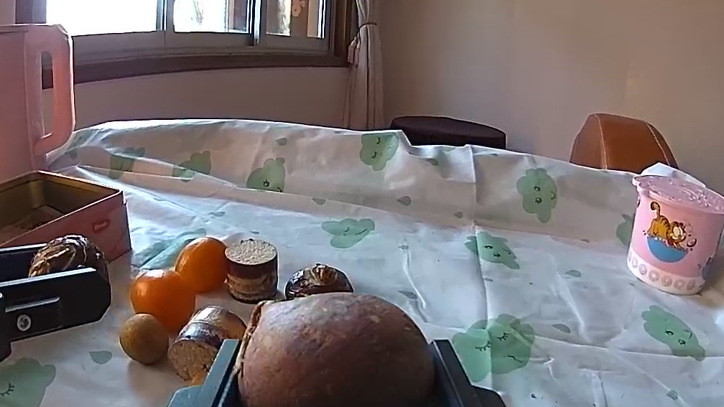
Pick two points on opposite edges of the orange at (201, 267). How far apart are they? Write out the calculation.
Actual size ≈ 3.4 cm
Edges: (198, 239), (204, 291)
Size in the image = √((204 - 198)² + (291 - 239)²) = 52 px
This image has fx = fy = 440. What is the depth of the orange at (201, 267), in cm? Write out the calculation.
Distance = focal length · actual size / size in the image = 440 · 3.4 / 52 = 28.8 cm
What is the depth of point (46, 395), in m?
0.17
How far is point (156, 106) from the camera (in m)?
1.44
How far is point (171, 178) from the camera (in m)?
0.46
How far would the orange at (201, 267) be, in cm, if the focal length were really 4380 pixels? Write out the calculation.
Distance = focal length · actual size / size in the image = 4380 · 3.4 / 52 = 286.4 cm
